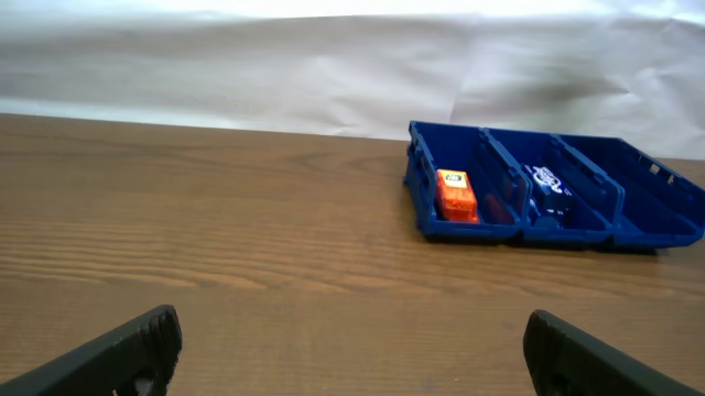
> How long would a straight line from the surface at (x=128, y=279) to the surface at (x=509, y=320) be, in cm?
approximately 33.8 centimeters
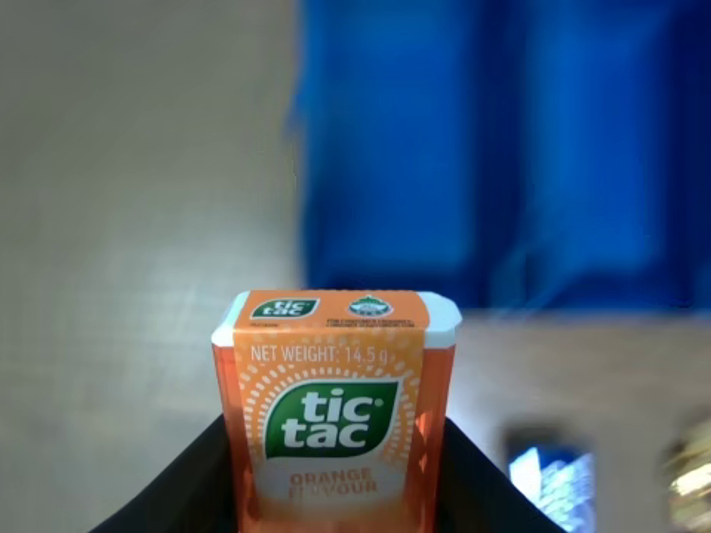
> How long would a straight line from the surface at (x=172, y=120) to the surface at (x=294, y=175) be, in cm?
approximately 6.9 centimeters
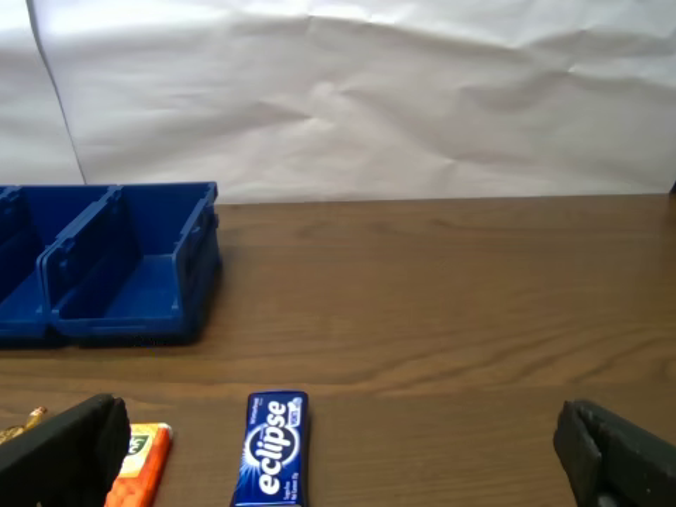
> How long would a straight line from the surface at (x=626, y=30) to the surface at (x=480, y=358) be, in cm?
approximately 44.3 centimeters
